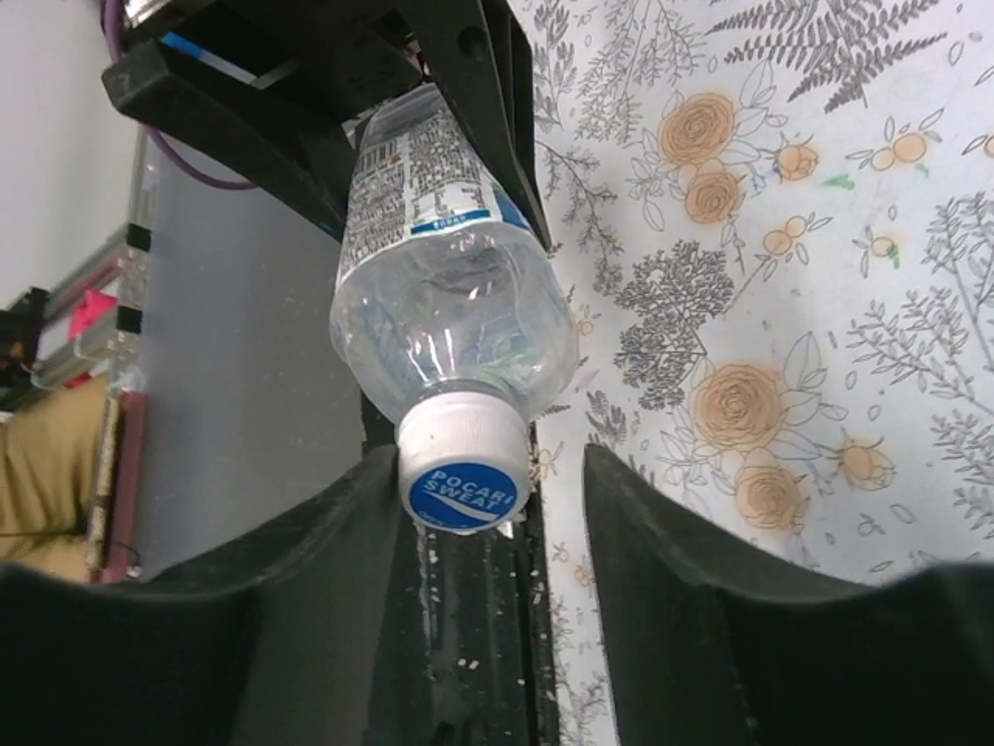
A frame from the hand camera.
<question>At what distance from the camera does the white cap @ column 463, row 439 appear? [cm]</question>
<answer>13.1</answer>
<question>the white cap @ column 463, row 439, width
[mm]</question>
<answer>29</answer>
